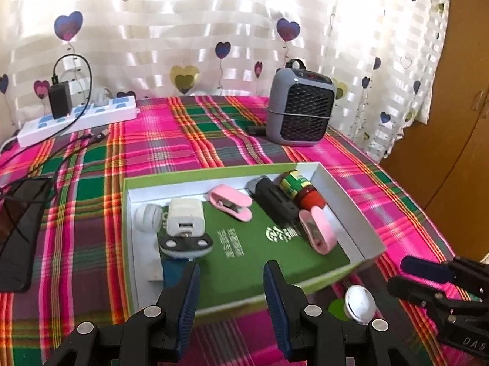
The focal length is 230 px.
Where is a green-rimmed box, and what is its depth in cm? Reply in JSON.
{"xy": [235, 293], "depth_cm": 18.1}
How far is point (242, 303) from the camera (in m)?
0.142
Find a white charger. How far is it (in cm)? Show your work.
Location: (185, 218)
Edge pixels: (167, 216), (204, 217)
Apparent span = sqrt((204 - 167)^2 + (217 - 216)^2) = 37 px
True span ≈ 3.2 cm
Distance from the camera = focal length * true span / apparent span = 230 * 3.2 / 37 = 19.9 cm
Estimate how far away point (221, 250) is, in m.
0.210
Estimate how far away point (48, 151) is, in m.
0.289
